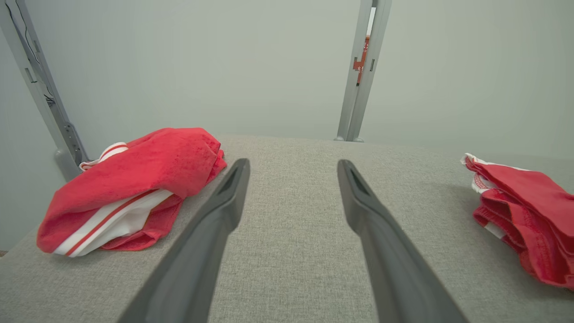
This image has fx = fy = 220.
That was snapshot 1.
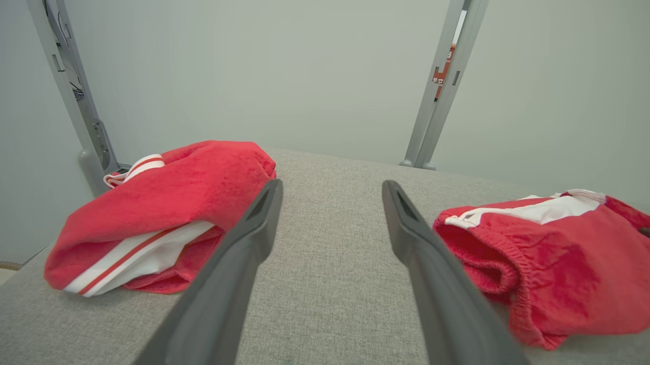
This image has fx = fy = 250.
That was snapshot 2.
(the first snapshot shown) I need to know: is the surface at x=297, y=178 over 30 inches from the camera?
No
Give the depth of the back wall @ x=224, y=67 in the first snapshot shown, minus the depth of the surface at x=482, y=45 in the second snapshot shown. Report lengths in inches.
3.9 inches
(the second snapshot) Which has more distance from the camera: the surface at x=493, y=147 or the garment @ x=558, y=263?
The surface at x=493, y=147
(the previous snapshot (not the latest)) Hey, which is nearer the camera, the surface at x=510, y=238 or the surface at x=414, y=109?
The surface at x=510, y=238
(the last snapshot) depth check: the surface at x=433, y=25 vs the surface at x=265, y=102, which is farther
The surface at x=265, y=102
